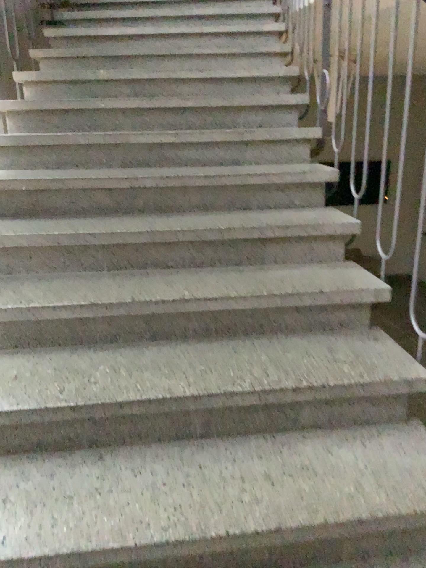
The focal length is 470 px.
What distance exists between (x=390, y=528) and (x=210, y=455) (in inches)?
18.0

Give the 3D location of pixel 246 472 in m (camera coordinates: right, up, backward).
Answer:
(0.09, -0.49, -1.18)

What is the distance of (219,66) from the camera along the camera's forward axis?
2904 millimetres

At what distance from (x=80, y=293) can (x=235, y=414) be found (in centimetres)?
64

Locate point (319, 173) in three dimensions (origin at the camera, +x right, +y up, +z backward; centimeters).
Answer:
(46, 45, -201)

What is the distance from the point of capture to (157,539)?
99 cm

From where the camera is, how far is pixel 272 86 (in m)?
2.72

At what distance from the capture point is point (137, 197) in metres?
1.98

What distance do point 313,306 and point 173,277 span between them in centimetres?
50

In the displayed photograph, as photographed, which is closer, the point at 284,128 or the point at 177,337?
the point at 177,337

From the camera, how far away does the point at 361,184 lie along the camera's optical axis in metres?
1.84

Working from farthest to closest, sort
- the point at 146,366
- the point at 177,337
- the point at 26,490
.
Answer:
the point at 177,337 > the point at 146,366 > the point at 26,490

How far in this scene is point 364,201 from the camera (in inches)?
72.9

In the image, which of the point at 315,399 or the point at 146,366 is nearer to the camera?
the point at 315,399

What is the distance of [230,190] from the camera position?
6.53ft

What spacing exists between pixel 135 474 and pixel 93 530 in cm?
19

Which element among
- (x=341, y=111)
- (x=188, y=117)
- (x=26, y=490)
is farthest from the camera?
(x=188, y=117)

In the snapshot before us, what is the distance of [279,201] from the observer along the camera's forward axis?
6.59 feet

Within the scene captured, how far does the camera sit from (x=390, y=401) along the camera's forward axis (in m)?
1.33

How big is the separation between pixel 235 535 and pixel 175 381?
414mm

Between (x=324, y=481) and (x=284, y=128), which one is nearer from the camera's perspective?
(x=324, y=481)

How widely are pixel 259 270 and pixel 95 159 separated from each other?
102cm

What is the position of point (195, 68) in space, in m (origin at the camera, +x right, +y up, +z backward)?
(-0.10, 1.27, -2.88)
